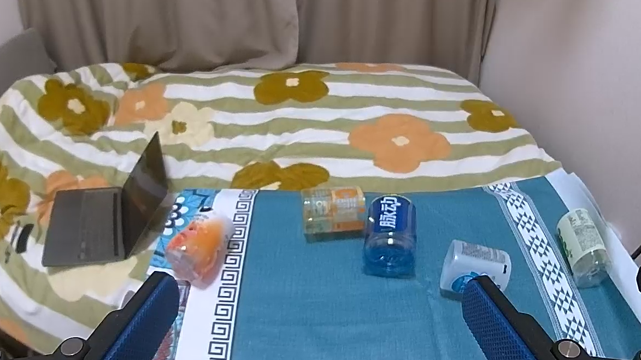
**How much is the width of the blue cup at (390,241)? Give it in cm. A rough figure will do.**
approx. 6 centimetres

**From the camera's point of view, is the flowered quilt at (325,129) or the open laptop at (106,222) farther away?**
the flowered quilt

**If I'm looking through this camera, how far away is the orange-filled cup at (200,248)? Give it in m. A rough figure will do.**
approx. 0.37 metres

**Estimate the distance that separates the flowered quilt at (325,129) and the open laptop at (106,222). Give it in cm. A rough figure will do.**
approx. 66 centimetres

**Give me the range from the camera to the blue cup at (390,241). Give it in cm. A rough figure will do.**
approx. 37 centimetres

